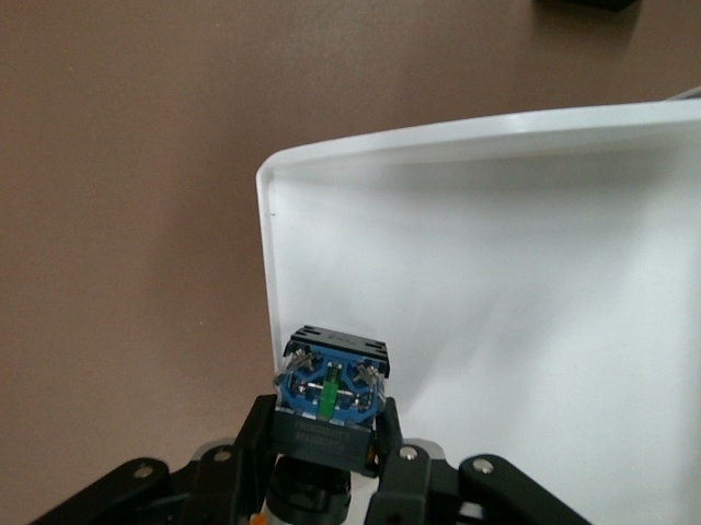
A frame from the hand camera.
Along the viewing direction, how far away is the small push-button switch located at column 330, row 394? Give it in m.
~0.139m.
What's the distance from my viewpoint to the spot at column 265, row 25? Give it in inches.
~13.6in.
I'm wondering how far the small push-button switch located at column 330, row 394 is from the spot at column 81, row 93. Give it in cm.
~36.3cm.
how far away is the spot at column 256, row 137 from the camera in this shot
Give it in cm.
~36.0cm.
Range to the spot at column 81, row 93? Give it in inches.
~14.0in.
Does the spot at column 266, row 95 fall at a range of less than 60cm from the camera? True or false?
True.
